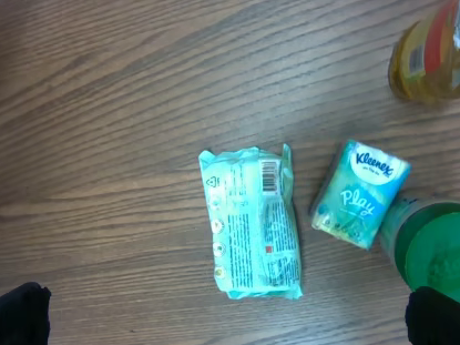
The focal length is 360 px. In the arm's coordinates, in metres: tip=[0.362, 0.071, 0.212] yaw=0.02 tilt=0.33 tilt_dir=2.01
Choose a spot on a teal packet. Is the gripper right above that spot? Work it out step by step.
Teal packet: at (247, 176)
Spot straight below the gripper: (272, 184)
Gap right in the image ≈ -0.020 m
Gap up in the image ≈ 0.005 m
Image right, in the arm's axes = (cos(yaw), sin(yaw)) = (cos(0.02), sin(0.02)) = (1.000, 0.020)
Image up, in the arm's axes = (-sin(yaw), cos(yaw)) = (-0.020, 1.000)
Move = gap right * image right + gap up * image up = -0.020 * (1.000, 0.020) + 0.005 * (-0.020, 1.000) = (-0.020, 0.005) m
Target = tip + move = (0.362, 0.071) + (-0.020, 0.005) = (0.342, 0.076) m
Length of the move = sqrt((-0.020)^2 + 0.005^2) = 0.021 m
Lined up (within 0.02 m)? 0.021 >= 0.02, so no
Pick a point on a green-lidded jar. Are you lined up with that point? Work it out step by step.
Green-lidded jar: at (452, 250)
Spot straight below the gripper: (272, 184)
Gap right in the image ≈ 0.111 m
Gap up in the image ≈ -0.027 m
Image right, in the arm's axes = (cos(yaw), sin(yaw)) = (cos(0.02), sin(0.02)) = (1.000, 0.020)
Image up, in the arm's axes = (-sin(yaw), cos(yaw)) = (-0.020, 1.000)
Move = gap right * image right + gap up * image up = 0.111 * (1.000, 0.020) + (-0.027) * (-0.020, 1.000) = (0.112, -0.025) m
Target = tip + move = (0.362, 0.071) + (0.112, -0.025) = (0.474, 0.046) m
Length of the move = sqrt(0.112^2 + (-0.025)^2) = 0.115 m
Lined up (within 0.02 m)? 0.115 >= 0.02, so no
